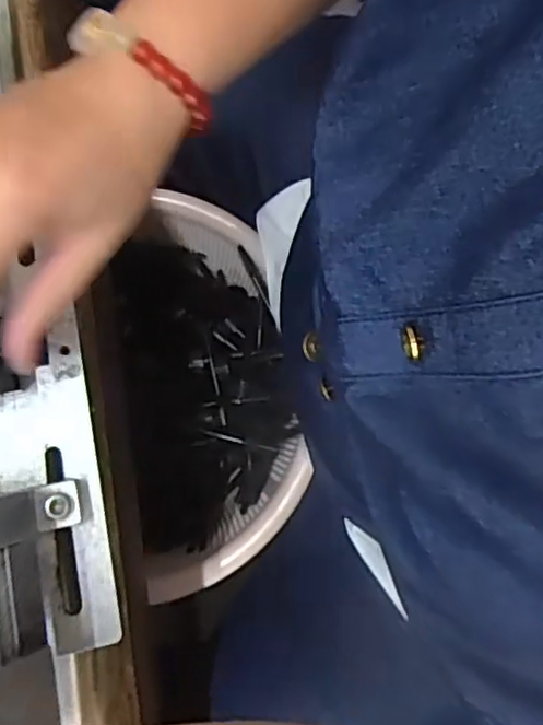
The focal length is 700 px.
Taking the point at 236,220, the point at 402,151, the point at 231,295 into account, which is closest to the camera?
the point at 402,151

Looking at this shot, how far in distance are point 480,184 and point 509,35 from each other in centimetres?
4.5

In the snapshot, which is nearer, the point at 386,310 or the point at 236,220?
the point at 386,310

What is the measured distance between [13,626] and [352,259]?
0.653ft

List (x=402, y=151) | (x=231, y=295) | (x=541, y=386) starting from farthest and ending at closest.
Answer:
(x=231, y=295) > (x=402, y=151) > (x=541, y=386)

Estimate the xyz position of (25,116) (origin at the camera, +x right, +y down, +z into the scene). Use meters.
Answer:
(-0.091, -0.092, 0.248)

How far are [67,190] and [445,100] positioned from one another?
0.137 meters

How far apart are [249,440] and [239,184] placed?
8.09 inches

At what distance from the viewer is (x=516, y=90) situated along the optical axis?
19.9cm

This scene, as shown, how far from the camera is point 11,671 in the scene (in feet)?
0.930

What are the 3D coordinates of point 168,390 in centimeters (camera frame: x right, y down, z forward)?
(-8.4, 2.0, 57.4)

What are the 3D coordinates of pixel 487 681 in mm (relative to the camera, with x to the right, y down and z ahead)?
(70, 102, 247)

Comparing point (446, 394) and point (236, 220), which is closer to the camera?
point (446, 394)

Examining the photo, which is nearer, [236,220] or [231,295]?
[236,220]

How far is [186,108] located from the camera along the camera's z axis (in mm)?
278

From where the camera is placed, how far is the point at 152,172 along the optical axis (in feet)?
0.900

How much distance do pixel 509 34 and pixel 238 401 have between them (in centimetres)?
40.3

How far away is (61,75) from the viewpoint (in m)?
0.270

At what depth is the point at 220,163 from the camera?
0.545m

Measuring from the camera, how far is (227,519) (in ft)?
1.955

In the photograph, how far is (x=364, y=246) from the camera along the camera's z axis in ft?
0.817

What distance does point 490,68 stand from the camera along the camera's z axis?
206 mm

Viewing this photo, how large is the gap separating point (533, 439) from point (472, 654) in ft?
0.278
